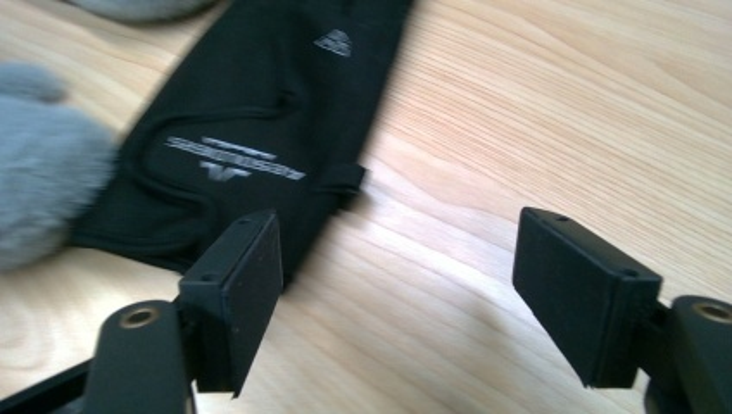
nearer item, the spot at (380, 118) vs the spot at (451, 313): the spot at (451, 313)
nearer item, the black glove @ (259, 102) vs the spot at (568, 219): the spot at (568, 219)
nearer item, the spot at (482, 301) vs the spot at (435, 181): the spot at (482, 301)
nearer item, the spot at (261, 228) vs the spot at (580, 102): the spot at (261, 228)
